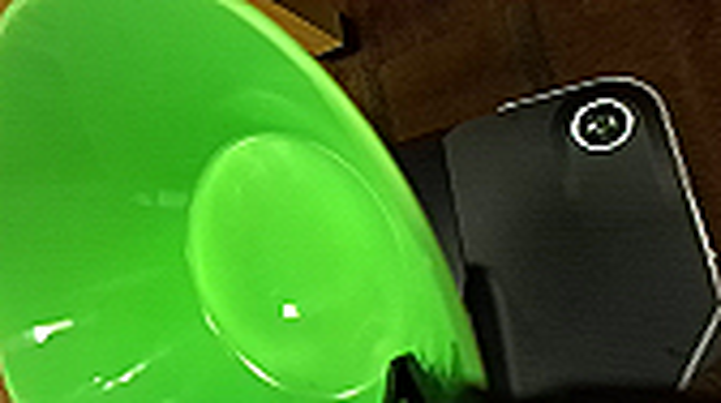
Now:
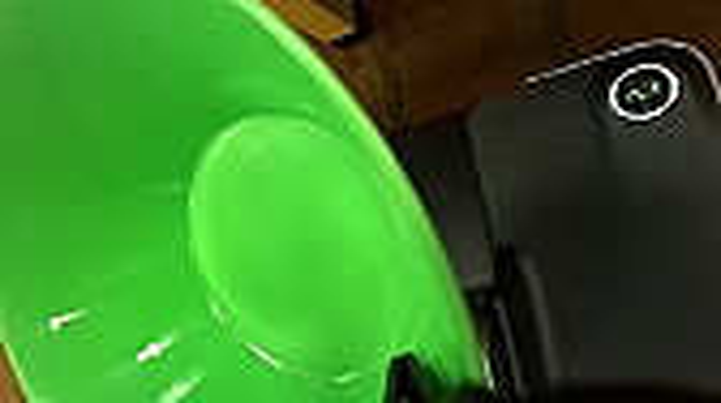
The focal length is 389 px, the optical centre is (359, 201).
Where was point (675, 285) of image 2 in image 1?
[627, 305]
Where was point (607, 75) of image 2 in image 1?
[572, 106]
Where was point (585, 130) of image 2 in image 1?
[550, 158]
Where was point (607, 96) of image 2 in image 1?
[568, 127]
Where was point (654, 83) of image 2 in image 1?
[611, 118]
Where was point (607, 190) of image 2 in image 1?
[568, 215]
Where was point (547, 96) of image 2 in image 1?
[516, 124]
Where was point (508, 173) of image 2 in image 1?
[480, 195]
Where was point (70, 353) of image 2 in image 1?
[63, 379]
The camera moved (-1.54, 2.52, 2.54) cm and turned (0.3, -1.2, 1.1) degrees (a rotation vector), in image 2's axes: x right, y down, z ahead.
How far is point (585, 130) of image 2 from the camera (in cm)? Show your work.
Same point in image 1: (550, 158)
Lens distortion: small
With the camera's turn undone = (550, 158) rotated by (-0.3, 1.2, -1.1) degrees = (559, 156)
Parallax in x = 559 - 585 = -26 px
Pixels from centre = 559 - 359 = 200 px
Depth = (focal length * move right - pixels from centre * move ahead) / parallax = (389 * (-1.54) - 200 * 2.54) / (-26) = (-599.06 - 508) / (-26) = -1107.06 / (-26) = 42.6 cm
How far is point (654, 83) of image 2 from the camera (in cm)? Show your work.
Same point in image 1: (611, 118)
Lens distortion: small
With the camera's turn undone = (611, 118) rotated by (-0.3, 1.2, -1.1) degrees = (621, 114)
Parallax in x = 621 - 654 = -33 px
Pixels from centre = 621 - 359 = 262 px
Depth = (focal length * move right - pixels from centre * move ahead) / parallax = (389 * (-1.54) - 262 * 2.54) / (-33) = (-599.06 - 665.48) / (-33) = -1264.54 / (-33) = 38.3 cm
